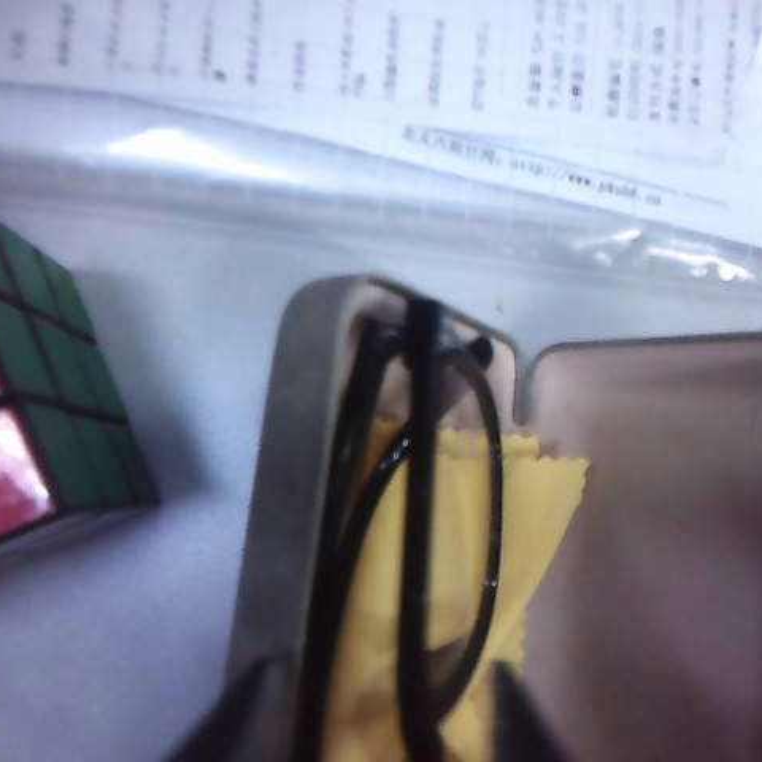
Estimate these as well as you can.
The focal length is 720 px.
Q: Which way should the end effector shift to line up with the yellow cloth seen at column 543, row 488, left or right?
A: Right, that's it.
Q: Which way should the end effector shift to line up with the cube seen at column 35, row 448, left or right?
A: Left, that's it.
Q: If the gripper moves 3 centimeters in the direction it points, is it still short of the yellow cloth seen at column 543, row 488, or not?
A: yes
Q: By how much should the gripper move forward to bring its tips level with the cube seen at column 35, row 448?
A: I'd say 2.4 centimeters.
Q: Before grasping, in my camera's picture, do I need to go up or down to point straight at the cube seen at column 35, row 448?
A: Go up to aim at the cube seen at column 35, row 448.
